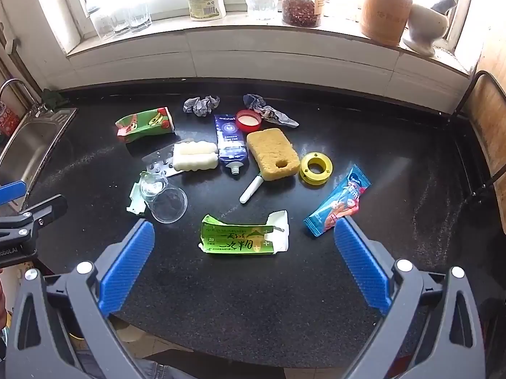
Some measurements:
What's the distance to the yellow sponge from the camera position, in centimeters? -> 35
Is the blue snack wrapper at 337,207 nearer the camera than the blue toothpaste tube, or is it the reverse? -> blue snack wrapper
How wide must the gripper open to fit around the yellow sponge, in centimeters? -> 7
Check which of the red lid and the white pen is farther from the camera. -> red lid
